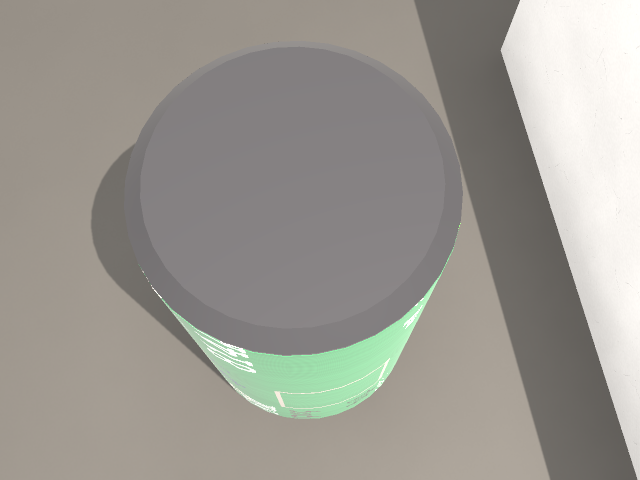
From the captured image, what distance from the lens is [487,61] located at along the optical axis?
294 mm

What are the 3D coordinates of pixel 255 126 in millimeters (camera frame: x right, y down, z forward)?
(-13, -22, 150)

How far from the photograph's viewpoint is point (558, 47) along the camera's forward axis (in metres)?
0.24

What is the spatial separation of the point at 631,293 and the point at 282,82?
13.0 centimetres

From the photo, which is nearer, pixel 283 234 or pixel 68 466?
pixel 283 234

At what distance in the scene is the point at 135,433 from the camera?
0.25m

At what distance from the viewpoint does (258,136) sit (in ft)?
0.49

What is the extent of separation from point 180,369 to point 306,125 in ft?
0.44

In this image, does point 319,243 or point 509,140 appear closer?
point 319,243

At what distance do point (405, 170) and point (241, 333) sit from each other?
0.143 feet

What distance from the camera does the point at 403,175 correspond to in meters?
0.15

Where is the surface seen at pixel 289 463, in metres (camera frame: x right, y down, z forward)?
(-0.010, 0.072, 0.247)

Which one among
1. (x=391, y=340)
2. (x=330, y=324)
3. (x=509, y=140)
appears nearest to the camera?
(x=330, y=324)

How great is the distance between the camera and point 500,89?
291 mm

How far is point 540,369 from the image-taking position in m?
0.26

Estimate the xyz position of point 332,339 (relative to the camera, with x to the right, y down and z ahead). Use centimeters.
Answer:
(0.2, 1.8, 13.9)

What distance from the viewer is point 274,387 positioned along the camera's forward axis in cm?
18.3

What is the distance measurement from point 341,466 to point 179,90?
0.14 metres

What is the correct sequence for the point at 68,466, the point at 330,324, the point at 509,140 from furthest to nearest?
the point at 509,140, the point at 68,466, the point at 330,324

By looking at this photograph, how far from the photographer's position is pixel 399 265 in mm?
141

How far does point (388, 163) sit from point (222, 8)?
0.591ft

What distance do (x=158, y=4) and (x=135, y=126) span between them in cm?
5.4
